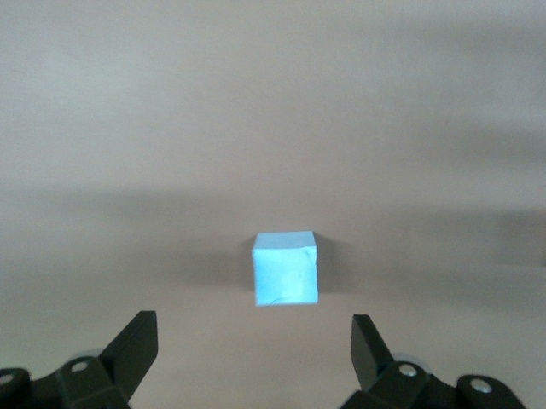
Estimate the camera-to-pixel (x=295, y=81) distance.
33.7 cm
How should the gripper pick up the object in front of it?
Center the fingers on two opposite sides and close them gently.
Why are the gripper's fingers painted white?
They're actually black.
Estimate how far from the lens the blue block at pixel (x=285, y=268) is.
30.6 cm
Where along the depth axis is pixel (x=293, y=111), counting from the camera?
34.3 cm
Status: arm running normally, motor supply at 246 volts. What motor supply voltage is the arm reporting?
246 volts
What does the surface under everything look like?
A plain, greyish-beige surface with soft shadows.
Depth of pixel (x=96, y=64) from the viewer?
34.3 cm
